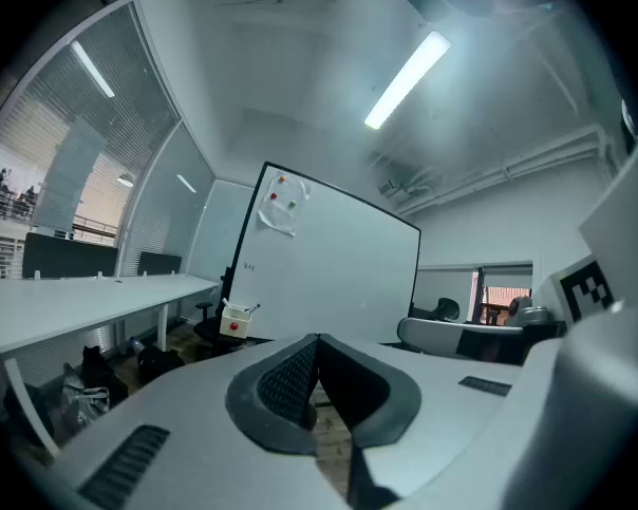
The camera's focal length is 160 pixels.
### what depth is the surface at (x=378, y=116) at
The camera is 125 centimeters from the surface at (x=378, y=116).

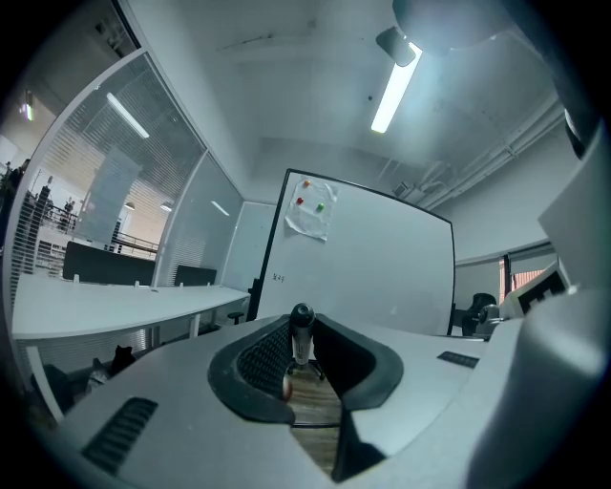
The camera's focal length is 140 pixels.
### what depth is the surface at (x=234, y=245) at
The camera is 230 centimeters from the surface at (x=234, y=245).

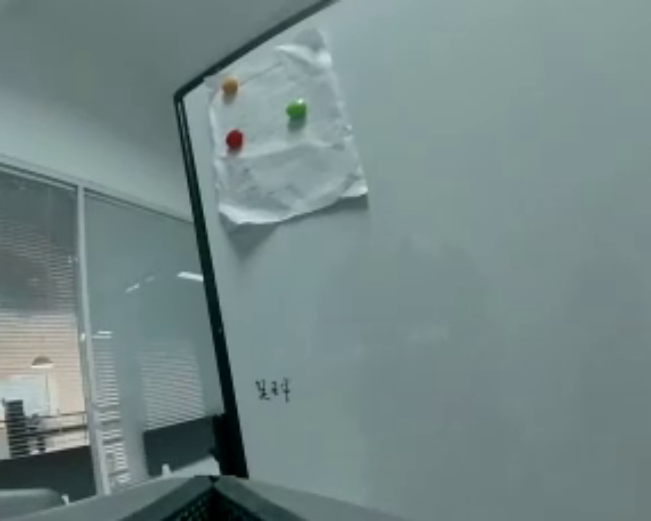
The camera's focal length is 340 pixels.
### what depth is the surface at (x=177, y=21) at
The camera is 207 centimeters from the surface at (x=177, y=21).

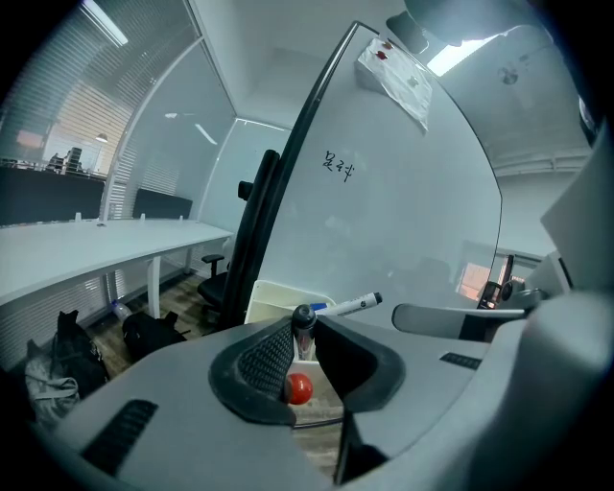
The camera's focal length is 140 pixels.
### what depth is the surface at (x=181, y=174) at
The camera is 110 centimeters from the surface at (x=181, y=174).

